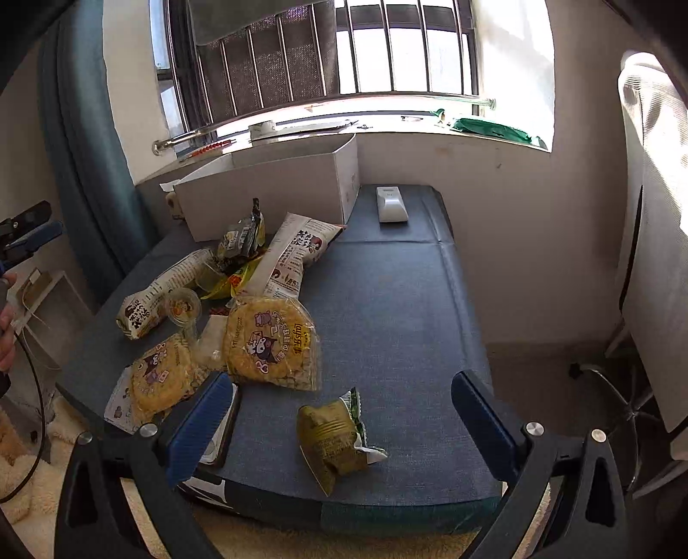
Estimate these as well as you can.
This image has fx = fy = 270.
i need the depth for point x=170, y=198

Approx. 0.509 m

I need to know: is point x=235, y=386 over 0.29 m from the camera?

No

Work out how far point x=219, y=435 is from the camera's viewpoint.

Approx. 0.167 m

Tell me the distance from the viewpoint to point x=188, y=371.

Approx. 0.188 m

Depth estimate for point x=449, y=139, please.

Approx. 0.445 m

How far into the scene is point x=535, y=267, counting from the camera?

Approx. 0.587 m

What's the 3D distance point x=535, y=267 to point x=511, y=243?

Approx. 0.126 m

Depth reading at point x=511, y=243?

Approx. 0.562 m

